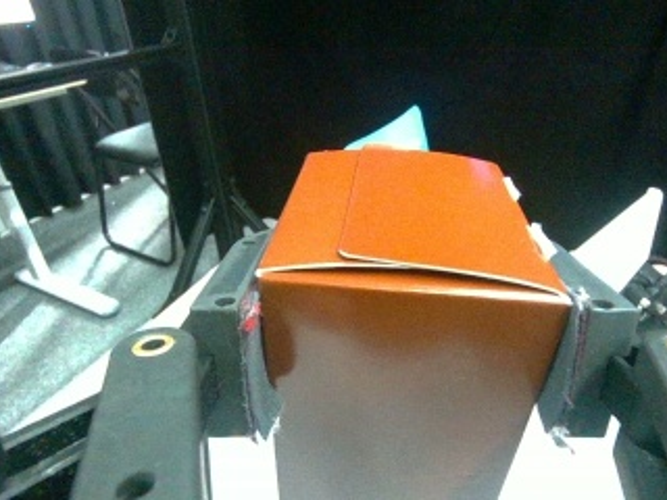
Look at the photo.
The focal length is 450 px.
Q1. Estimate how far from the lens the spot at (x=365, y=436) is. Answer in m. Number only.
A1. 0.092

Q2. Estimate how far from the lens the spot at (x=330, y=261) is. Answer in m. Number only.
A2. 0.079

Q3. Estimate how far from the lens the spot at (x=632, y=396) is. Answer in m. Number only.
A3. 0.070

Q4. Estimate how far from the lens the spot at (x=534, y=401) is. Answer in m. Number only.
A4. 0.085

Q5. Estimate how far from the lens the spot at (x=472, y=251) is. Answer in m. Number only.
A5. 0.082

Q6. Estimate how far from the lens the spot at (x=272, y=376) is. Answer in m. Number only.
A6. 0.087

